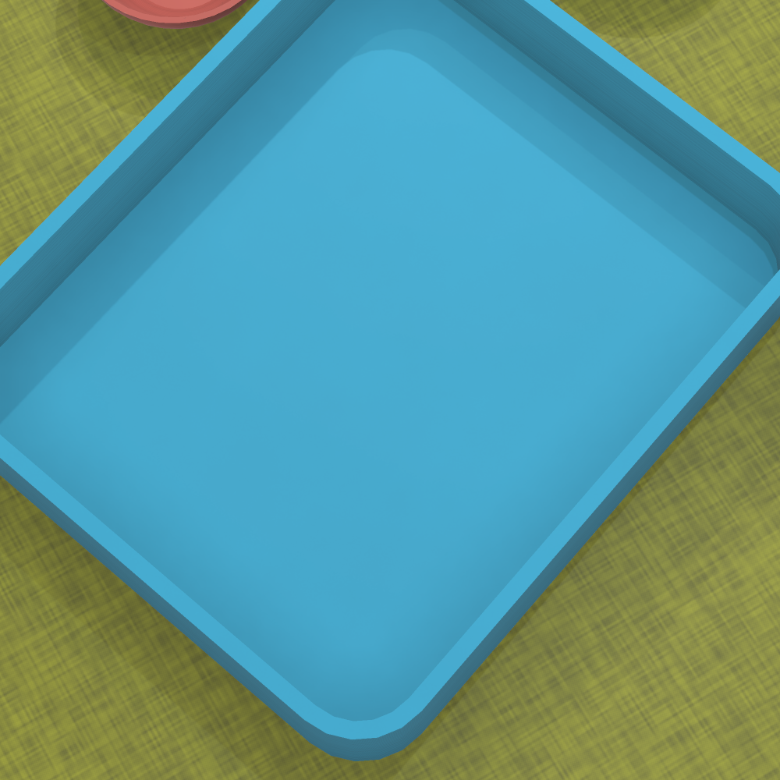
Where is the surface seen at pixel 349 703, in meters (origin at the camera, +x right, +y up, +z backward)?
(-0.017, -0.133, -0.992)

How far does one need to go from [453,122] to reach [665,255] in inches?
4.56

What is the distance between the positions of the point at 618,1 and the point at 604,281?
14.2cm

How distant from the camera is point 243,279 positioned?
1054 mm

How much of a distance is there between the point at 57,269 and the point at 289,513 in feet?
0.49

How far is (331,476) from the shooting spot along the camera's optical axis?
1024 millimetres

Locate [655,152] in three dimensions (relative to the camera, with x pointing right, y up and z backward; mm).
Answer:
(121, 108, -1070)

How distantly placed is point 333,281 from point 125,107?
5.16 inches

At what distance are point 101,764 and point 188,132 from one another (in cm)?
28.5

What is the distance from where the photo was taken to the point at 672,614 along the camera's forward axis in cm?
100.6

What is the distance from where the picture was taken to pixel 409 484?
1.02 metres

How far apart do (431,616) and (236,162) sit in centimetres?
23.0

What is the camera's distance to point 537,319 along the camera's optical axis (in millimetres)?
1046

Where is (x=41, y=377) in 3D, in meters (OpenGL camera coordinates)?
(-0.154, 0.005, -1.040)

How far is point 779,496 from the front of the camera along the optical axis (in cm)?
102.2

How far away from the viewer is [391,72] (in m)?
1.09

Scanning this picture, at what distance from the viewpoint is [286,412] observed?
40.68 inches

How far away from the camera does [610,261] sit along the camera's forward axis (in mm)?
1055
